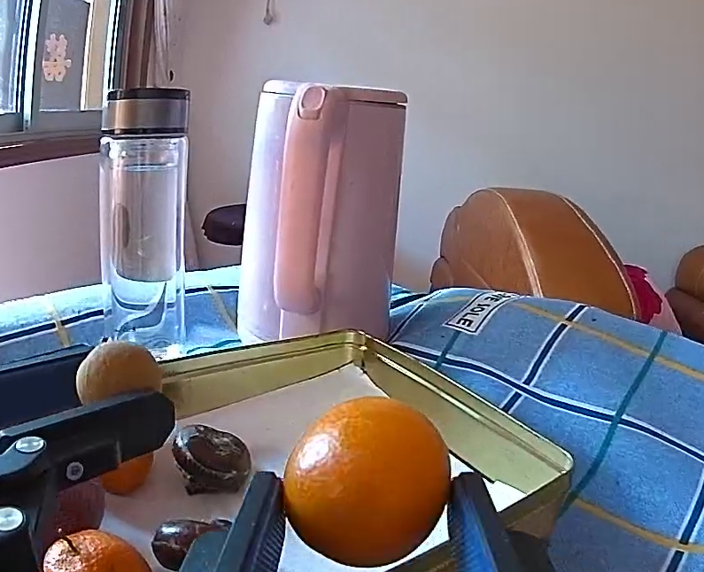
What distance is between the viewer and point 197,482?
254 millimetres

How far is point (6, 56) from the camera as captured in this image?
4.468 ft

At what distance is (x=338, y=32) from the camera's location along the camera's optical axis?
7.576ft

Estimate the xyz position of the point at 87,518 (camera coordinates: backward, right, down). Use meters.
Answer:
(-0.198, -0.115, 0.096)

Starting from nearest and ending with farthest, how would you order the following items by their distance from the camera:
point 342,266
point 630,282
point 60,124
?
point 342,266, point 630,282, point 60,124

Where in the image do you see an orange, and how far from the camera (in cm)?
(367, 479), 10.3 cm

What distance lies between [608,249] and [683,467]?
3.648 ft

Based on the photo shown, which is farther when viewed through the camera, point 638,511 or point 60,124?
point 60,124

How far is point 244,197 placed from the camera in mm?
2561

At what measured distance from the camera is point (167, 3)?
1955mm

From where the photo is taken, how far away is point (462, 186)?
2.457 meters

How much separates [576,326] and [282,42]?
2.301m

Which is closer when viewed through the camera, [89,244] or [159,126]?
[159,126]

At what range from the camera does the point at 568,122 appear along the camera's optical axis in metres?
2.310

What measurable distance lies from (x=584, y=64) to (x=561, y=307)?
2.254 meters

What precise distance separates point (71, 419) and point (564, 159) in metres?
2.557

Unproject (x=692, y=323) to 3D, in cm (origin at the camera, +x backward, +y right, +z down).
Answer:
(-201.9, 146.6, 12.7)

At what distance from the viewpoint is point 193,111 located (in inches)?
96.84
